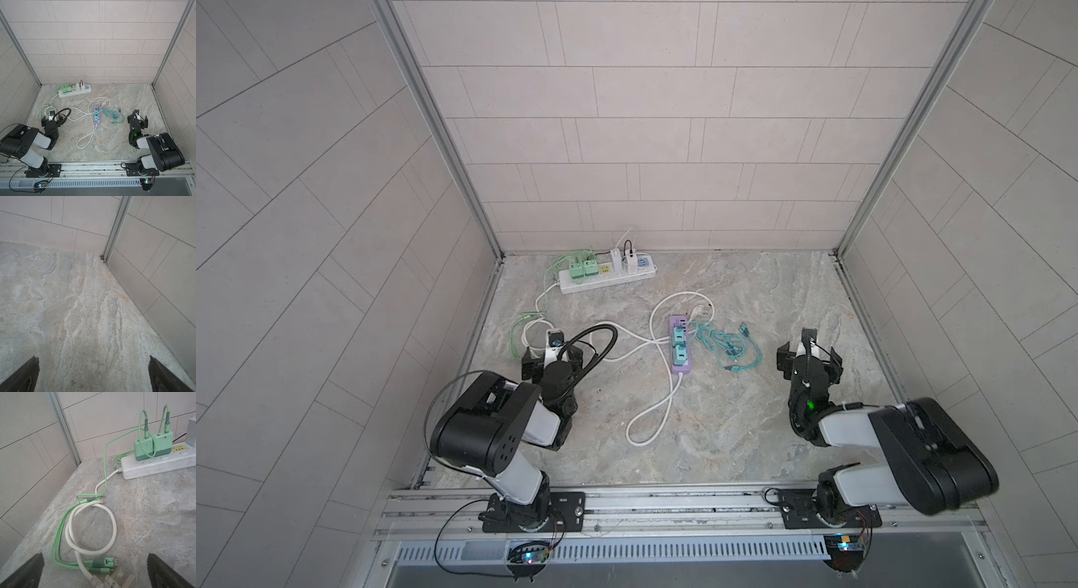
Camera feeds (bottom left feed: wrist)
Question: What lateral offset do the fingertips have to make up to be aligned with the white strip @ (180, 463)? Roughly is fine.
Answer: 21 cm to the right

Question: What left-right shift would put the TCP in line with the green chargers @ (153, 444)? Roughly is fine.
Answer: 15 cm to the right

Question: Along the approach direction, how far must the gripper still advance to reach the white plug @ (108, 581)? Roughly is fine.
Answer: 1 cm

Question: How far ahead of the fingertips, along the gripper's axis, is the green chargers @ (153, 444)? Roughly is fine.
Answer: 23 cm

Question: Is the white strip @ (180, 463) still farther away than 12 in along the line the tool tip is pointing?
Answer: No

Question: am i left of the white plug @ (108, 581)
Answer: Yes

